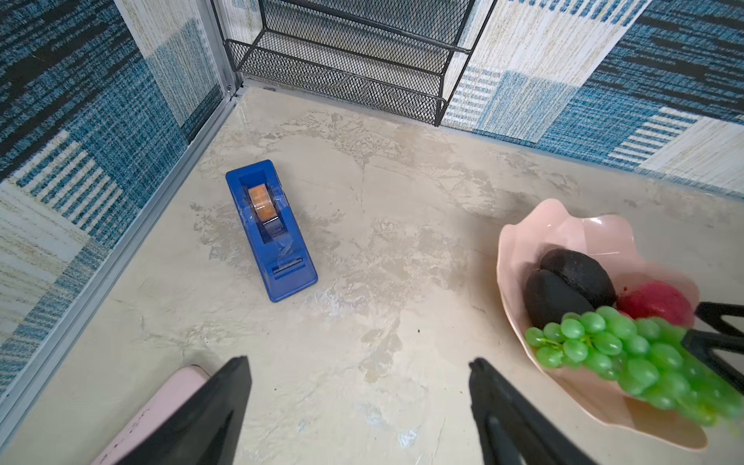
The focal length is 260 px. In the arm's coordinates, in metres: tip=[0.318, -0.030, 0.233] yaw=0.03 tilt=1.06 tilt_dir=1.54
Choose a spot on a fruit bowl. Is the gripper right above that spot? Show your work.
Fruit bowl: at (600, 236)
Where the gripper would land: (332, 400)
Offset right in the picture: about 0.358 m
Offset up in the picture: about 0.175 m
Picture right, in the arm's axes = (cos(yaw), sin(yaw)) = (cos(0.03), sin(0.03)) = (1.000, 0.030)
Picture up, in the arm's axes = (-sin(yaw), cos(yaw)) = (-0.030, 1.000)
Move = offset right * picture right + offset up * picture up = 0.358 * (1.000, 0.030) + 0.175 * (-0.030, 1.000) = (0.353, 0.186) m
New position = tip + move = (0.318, -0.030) + (0.353, 0.186) = (0.671, 0.156) m
Distance to move = sqrt(0.353^2 + 0.186^2) = 0.399 m
Lined up (within 0.02 m)? 0.399 >= 0.02, so no
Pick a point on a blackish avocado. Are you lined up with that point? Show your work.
Blackish avocado: at (579, 270)
Where the gripper would land: (332, 400)
Offset right in the picture: about 0.295 m
Offset up in the picture: about 0.123 m
Picture right, in the arm's axes = (cos(yaw), sin(yaw)) = (cos(0.03), sin(0.03)) = (1.000, 0.030)
Picture up, in the arm's axes = (-sin(yaw), cos(yaw)) = (-0.030, 1.000)
Move = offset right * picture right + offset up * picture up = 0.295 * (1.000, 0.030) + 0.123 * (-0.030, 1.000) = (0.291, 0.132) m
New position = tip + move = (0.318, -0.030) + (0.291, 0.132) = (0.609, 0.102) m
Distance to move = sqrt(0.291^2 + 0.132^2) = 0.320 m
Lined up (within 0.02 m)? 0.320 >= 0.02, so no
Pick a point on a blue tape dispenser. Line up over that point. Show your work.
Blue tape dispenser: at (269, 225)
Where the gripper would land: (332, 400)
Offset right in the picture: about -0.083 m
Offset up in the picture: about 0.162 m
Picture right, in the arm's axes = (cos(yaw), sin(yaw)) = (cos(0.03), sin(0.03)) = (1.000, 0.030)
Picture up, in the arm's axes = (-sin(yaw), cos(yaw)) = (-0.030, 1.000)
Move = offset right * picture right + offset up * picture up = -0.083 * (1.000, 0.030) + 0.162 * (-0.030, 1.000) = (-0.088, 0.160) m
New position = tip + move = (0.318, -0.030) + (-0.088, 0.160) = (0.230, 0.130) m
Distance to move = sqrt((-0.088)^2 + 0.160^2) = 0.183 m
Lined up before moving (within 0.02 m)? 0.183 >= 0.02, so no
